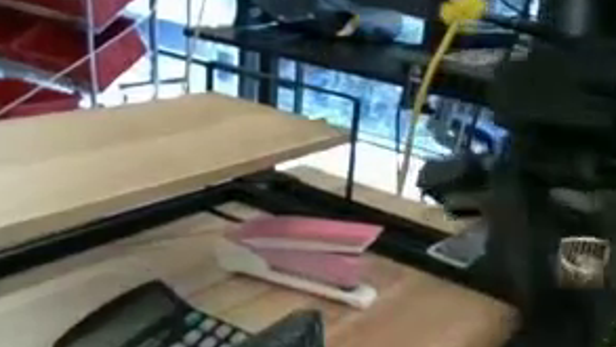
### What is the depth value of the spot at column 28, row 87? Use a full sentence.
From the viewpoint of this photo, the spot at column 28, row 87 is 391.7 cm away.

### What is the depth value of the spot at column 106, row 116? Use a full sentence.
From the viewpoint of this photo, the spot at column 106, row 116 is 65.9 cm away.

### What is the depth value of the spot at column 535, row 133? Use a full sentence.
From the viewpoint of this photo, the spot at column 535, row 133 is 30.5 cm away.

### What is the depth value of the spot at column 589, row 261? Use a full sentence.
From the viewpoint of this photo, the spot at column 589, row 261 is 30.3 cm away.

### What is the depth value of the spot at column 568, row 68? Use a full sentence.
From the viewpoint of this photo, the spot at column 568, row 68 is 28.7 cm away.

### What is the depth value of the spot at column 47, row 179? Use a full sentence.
From the viewpoint of this photo, the spot at column 47, row 179 is 50.4 cm away.

